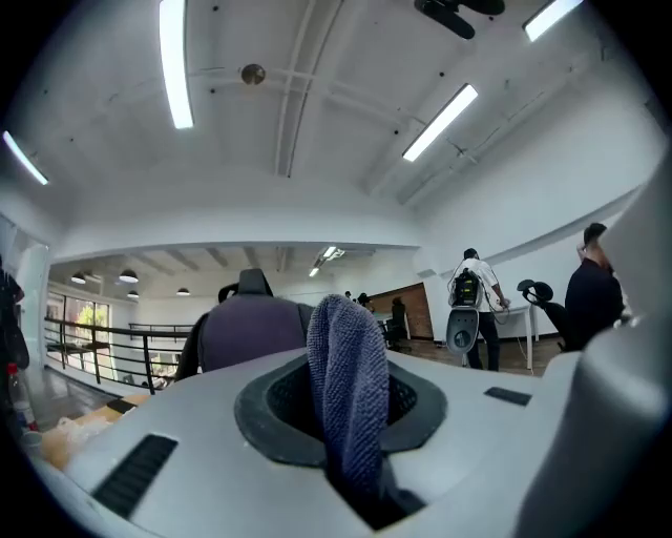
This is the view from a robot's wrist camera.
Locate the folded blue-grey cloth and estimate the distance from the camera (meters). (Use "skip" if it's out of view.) (349, 389), 0.06 metres
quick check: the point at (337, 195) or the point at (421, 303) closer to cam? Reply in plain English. The closer one is the point at (337, 195).
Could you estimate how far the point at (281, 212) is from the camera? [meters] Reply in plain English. Somewhere near 2.32 metres.
